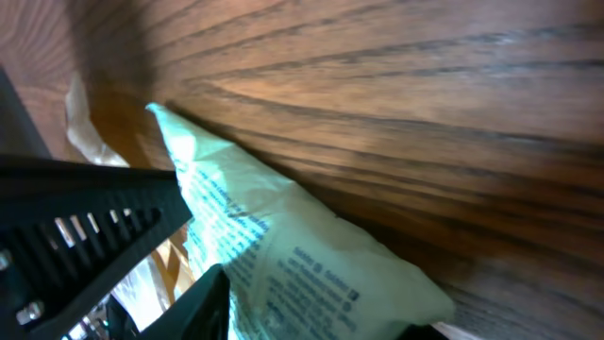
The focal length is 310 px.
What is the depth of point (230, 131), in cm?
10.9
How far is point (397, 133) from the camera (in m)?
0.07
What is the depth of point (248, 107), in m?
0.10
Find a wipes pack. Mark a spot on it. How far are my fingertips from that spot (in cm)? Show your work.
Where the fingertips would meet: pixel (298, 281), depth ~ 9.5 cm
Wipes pack: pixel (324, 287), depth ~ 7.2 cm
Forward = object depth - fingertip depth = 7.2 - 9.5 = -2.3 cm
Right of the fingertips ~ 0.6 cm
Down from the fingertips ~ -0.7 cm
Distance = sqrt(forward**2 + right**2 + down**2) = sqrt((-2.3)**2 + 0.6**2 + (-0.7)**2) = 2.5 cm
